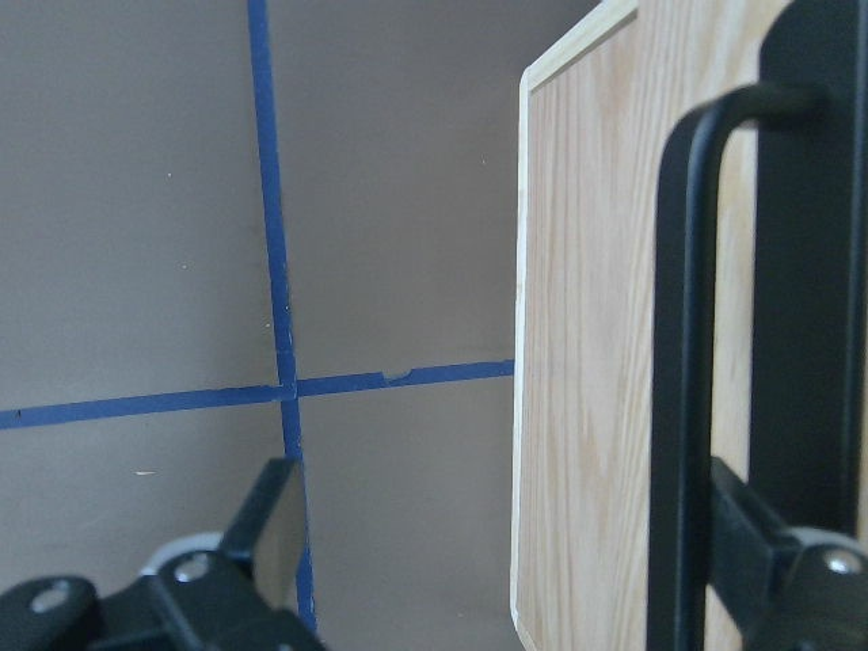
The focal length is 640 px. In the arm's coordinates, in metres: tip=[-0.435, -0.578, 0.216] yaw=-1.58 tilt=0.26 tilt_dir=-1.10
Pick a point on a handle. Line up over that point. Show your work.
Handle: pixel (678, 338)
Going straight down, the gripper lands at: (390, 360)
Offset right in the picture ≈ 0.032 m
Offset up in the picture ≈ 0.037 m
Picture right, in the arm's axes = (cos(yaw), sin(yaw)) = (cos(-1.58), sin(-1.58)) = (-0.009, -1.000)
Picture up, in the arm's axes = (-sin(yaw), cos(yaw)) = (1.000, -0.009)
Move = offset right × picture right + offset up × picture up = 0.032 × (-0.009, -1.000) + 0.037 × (1.000, -0.009) = (0.037, -0.032) m
Goal = tip + move = (-0.435, -0.578) + (0.037, -0.032) = (-0.398, -0.610) m
Distance to move = √(0.037² + (-0.032)²) = 0.049 m
Lined up to begin with (within 0.02 m)? 0.049 ≥ 0.02, so no
